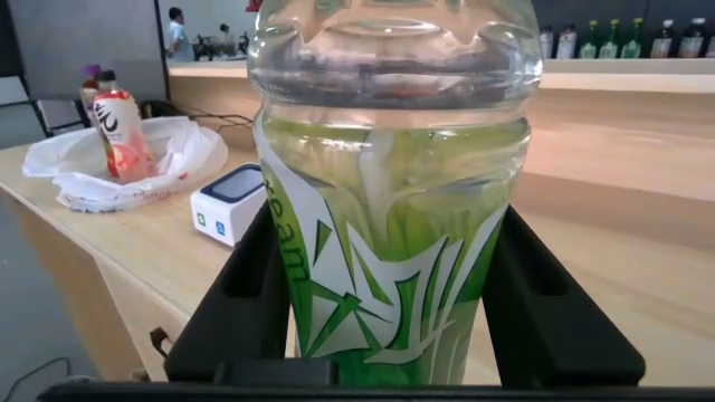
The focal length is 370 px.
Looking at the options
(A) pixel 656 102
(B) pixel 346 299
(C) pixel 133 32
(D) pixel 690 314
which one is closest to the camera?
(B) pixel 346 299

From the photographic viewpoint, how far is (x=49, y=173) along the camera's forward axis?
0.66 metres

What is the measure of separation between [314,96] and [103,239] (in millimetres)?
584

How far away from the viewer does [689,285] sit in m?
0.36

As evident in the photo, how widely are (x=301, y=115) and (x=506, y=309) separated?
6.5 centimetres

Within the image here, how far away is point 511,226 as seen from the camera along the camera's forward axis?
10.0 cm

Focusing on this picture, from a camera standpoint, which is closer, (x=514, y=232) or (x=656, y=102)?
(x=514, y=232)

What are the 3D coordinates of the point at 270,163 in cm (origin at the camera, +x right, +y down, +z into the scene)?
(-1.8, -0.8, 7.8)

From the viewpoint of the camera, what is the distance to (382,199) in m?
0.07

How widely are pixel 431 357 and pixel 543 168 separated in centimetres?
57.0

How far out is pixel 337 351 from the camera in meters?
0.09

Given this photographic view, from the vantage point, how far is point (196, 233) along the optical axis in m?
0.52

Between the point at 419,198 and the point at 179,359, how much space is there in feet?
0.18

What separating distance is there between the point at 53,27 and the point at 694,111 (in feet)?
4.85

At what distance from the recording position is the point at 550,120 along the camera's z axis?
54.5 cm

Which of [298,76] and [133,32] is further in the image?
[133,32]

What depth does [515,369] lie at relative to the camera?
81 mm

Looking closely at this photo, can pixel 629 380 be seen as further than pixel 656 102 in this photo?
No

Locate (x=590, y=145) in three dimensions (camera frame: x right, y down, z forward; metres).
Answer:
(0.343, -0.083, 0.527)

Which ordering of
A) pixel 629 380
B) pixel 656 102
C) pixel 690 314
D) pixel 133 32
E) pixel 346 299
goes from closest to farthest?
pixel 629 380 < pixel 346 299 < pixel 690 314 < pixel 656 102 < pixel 133 32

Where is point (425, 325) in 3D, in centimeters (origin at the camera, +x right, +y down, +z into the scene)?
(1.7, 3.0, 8.8)

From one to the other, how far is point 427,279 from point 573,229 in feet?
1.47

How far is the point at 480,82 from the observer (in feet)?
0.24
